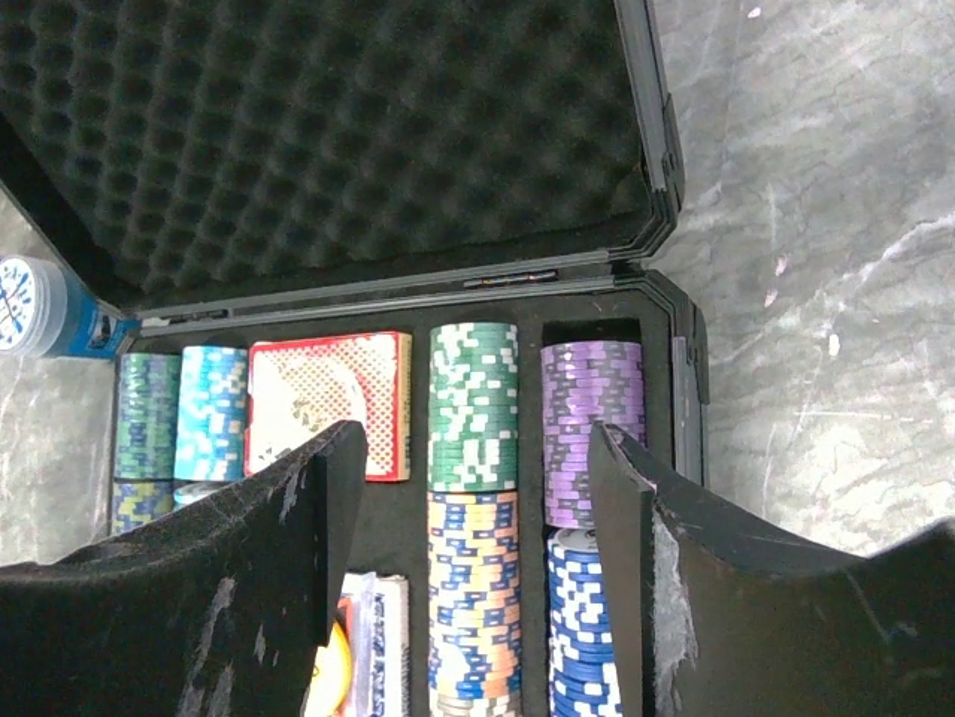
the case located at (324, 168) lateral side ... left
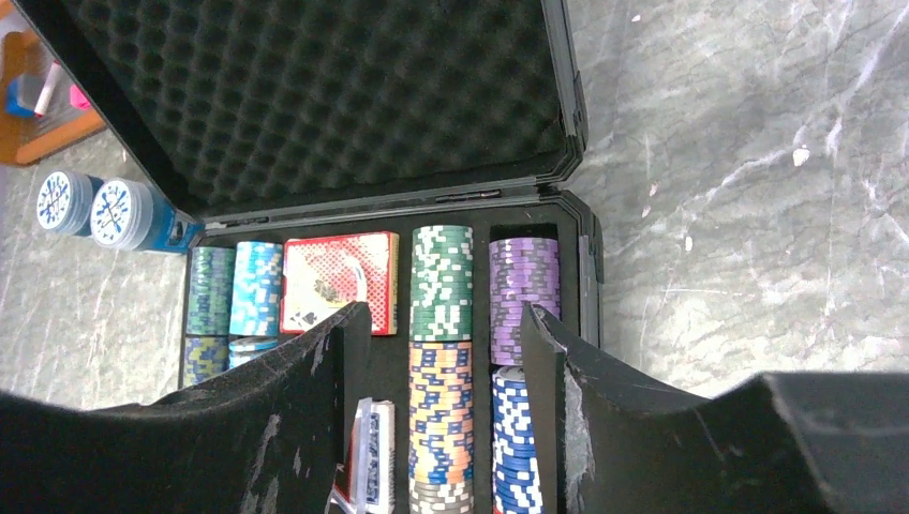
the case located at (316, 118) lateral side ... left
